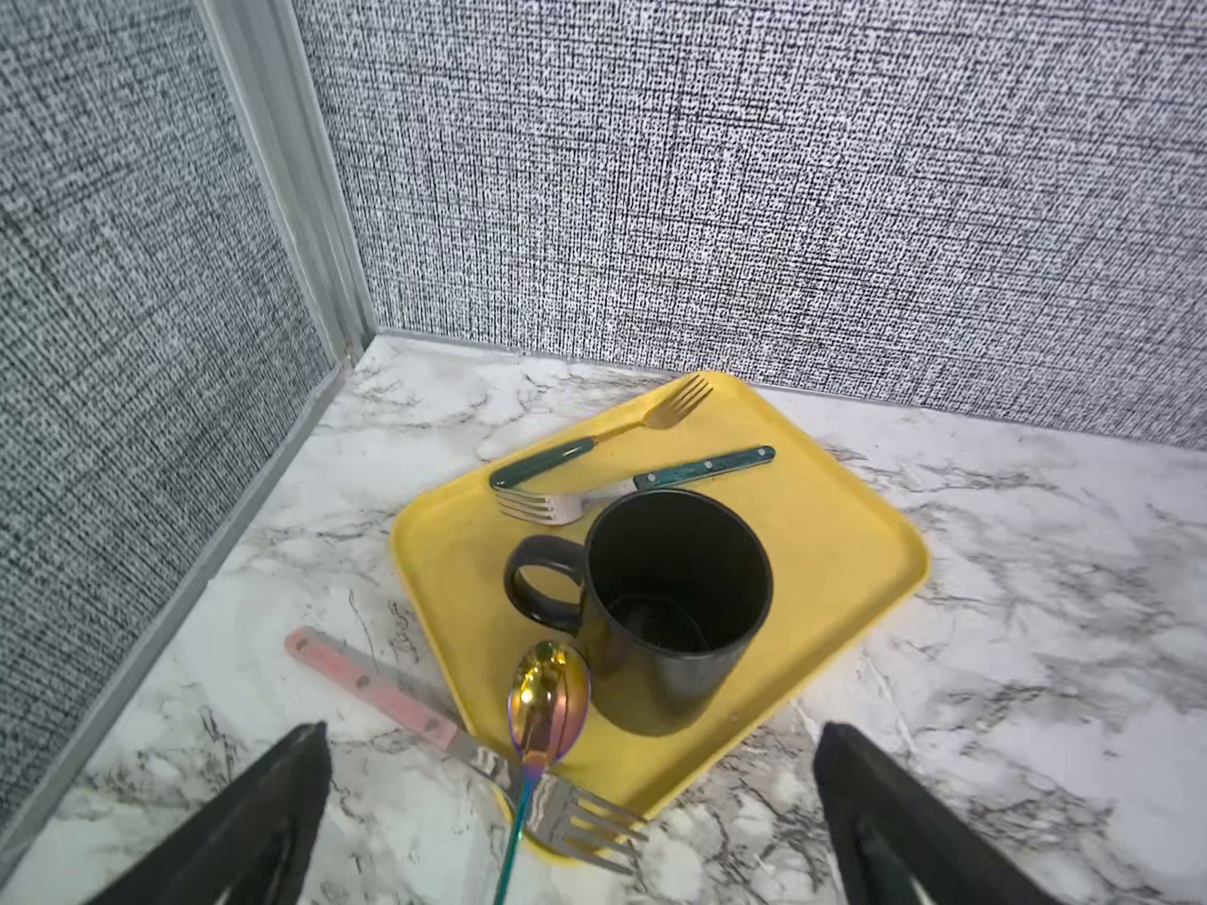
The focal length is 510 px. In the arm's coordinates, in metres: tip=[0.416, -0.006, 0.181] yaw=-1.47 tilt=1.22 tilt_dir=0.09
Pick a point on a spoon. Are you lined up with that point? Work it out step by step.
Spoon: pixel (550, 692)
Spot straight below the gripper: (554, 875)
Offset right in the image ≈ -0.003 m
Offset up in the image ≈ 0.061 m
Image right, in the arm's axes = (cos(yaw), sin(yaw)) = (cos(-1.47), sin(-1.47)) = (0.101, -0.995)
Image up, in the arm's axes = (-sin(yaw), cos(yaw)) = (0.995, 0.101)
Move = offset right × image right + offset up × image up = -0.003 × (0.101, -0.995) + 0.061 × (0.995, 0.101) = (0.060, 0.009) m
Target = tip + move = (0.416, -0.006) + (0.060, 0.009) = (0.476, 0.003) m
Distance to move = √(0.060² + 0.009²) = 0.061 m
Lined up (within 0.02 m)? 0.061 ≥ 0.02, so no
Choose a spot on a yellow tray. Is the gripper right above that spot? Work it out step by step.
Yellow tray: pixel (846, 551)
Spot straight below the gripper: (554, 875)
Offset right in the image ≈ 0.188 m
Offset up in the image ≈ 0.157 m
Image right, in the arm's axes = (cos(yaw), sin(yaw)) = (cos(-1.47), sin(-1.47)) = (0.101, -0.995)
Image up, in the arm's axes = (-sin(yaw), cos(yaw)) = (0.995, 0.101)
Move = offset right × image right + offset up × image up = 0.188 × (0.101, -0.995) + 0.157 × (0.995, 0.101) = (0.175, -0.171) m
Target = tip + move = (0.416, -0.006) + (0.175, -0.171) = (0.591, -0.177) m
Distance to move = √(0.175² + (-0.171)²) = 0.245 m
Lined up (within 0.02 m)? 0.245 ≥ 0.02, so no
